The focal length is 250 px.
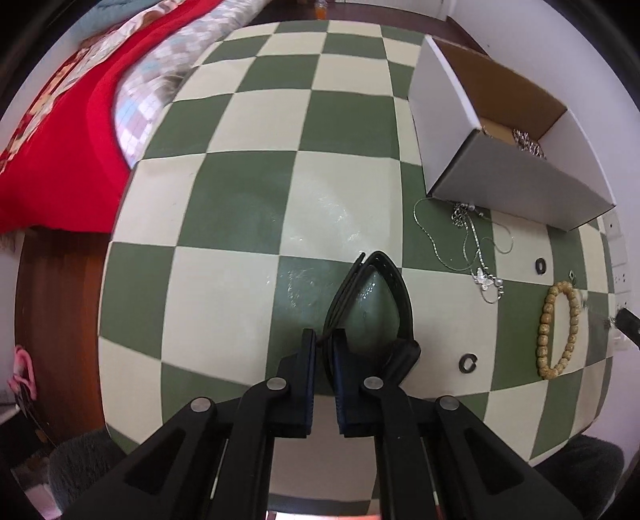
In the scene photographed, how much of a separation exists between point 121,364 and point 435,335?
0.733 feet

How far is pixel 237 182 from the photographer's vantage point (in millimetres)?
157

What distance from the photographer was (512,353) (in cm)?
13.0

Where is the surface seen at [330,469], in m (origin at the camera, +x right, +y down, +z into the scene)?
(0.006, 0.124, 0.117)

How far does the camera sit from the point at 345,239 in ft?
0.483

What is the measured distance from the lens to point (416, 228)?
149 mm

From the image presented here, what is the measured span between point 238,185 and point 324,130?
7.8cm

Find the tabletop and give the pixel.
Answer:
[247,224]

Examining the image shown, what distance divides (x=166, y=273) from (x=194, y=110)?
161 millimetres

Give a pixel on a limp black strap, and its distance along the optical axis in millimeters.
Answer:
[394, 288], 137 millimeters

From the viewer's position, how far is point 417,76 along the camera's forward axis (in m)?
0.140

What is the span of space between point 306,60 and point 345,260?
8.89 inches

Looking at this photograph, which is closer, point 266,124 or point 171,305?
point 171,305

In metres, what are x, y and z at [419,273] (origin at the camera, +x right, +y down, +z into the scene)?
(0.060, 0.001, 0.143)

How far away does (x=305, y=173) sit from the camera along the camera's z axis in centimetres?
15.7

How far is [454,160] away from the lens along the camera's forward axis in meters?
0.112

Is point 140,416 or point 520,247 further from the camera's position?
point 520,247

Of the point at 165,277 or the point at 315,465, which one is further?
the point at 165,277

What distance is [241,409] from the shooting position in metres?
0.063
